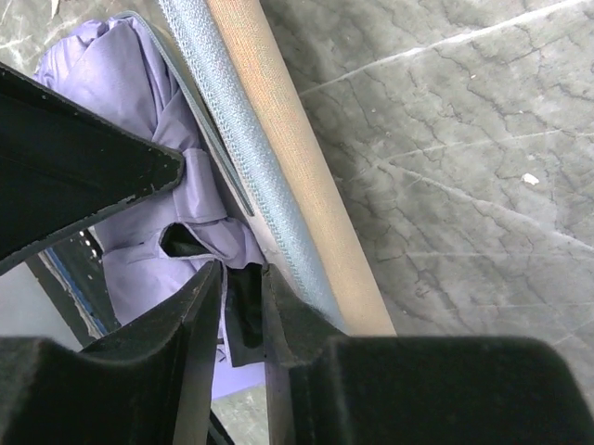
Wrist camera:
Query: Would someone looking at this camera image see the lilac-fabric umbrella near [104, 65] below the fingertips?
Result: No.
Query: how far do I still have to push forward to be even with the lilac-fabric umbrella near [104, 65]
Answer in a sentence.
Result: The approach depth from the fingertips to the lilac-fabric umbrella near [104, 65] is about 6.4 centimeters.
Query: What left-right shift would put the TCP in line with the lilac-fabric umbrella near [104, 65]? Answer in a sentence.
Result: Laterally, the lilac-fabric umbrella near [104, 65] lies away from the gripper tips by 5.3 centimeters to the left.
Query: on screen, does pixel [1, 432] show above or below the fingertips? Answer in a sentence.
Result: Pixel [1, 432] appears below the fingertips in the photo.
